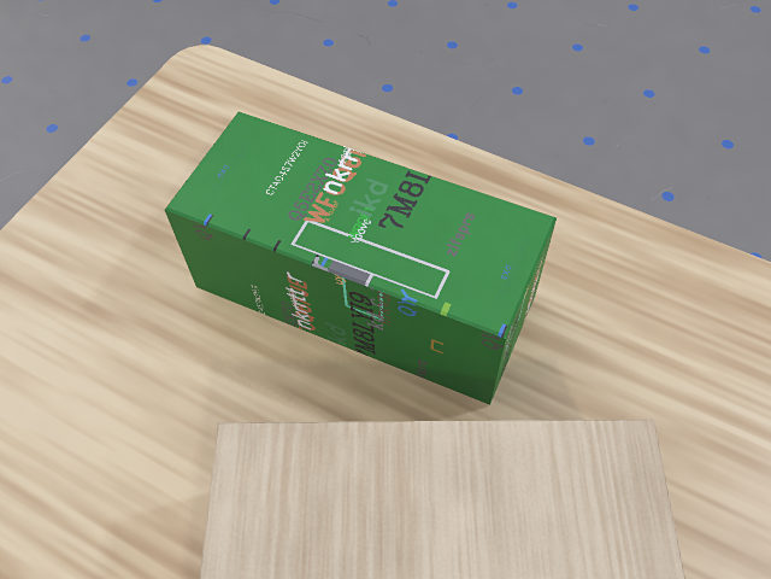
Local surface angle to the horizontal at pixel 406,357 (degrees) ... 90
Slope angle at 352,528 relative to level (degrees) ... 0
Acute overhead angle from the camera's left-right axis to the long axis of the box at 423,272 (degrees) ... 24
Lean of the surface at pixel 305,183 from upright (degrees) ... 90
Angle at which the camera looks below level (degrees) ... 58
